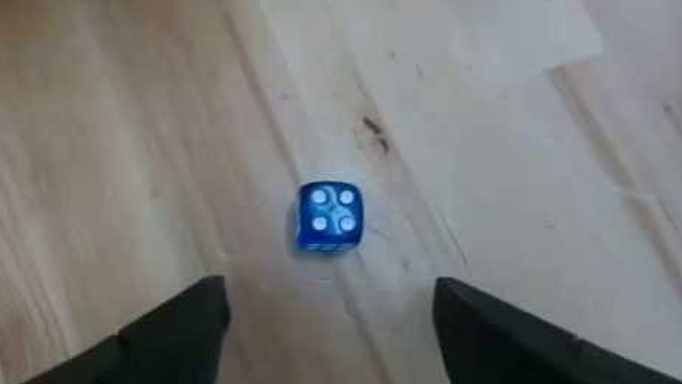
what is distance of the tiny blue die to the camera
In inches, please. Just the number.
Answer:
4.1
Hey, how wide's the tiny blue die (inches)? Just the number.
Answer:
0.6
